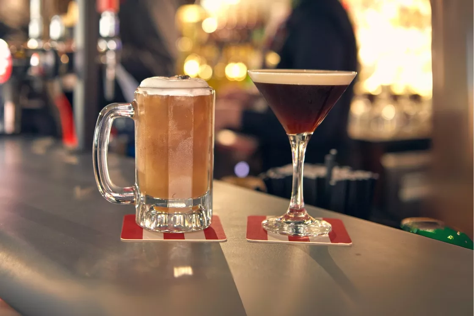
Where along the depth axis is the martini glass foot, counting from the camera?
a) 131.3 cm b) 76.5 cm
b

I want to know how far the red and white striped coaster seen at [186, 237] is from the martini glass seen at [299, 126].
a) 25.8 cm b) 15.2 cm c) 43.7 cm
b

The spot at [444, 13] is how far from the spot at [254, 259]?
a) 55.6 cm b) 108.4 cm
a

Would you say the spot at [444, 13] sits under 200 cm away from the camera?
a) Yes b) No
a

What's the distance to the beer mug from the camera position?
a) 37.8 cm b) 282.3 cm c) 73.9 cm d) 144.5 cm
c

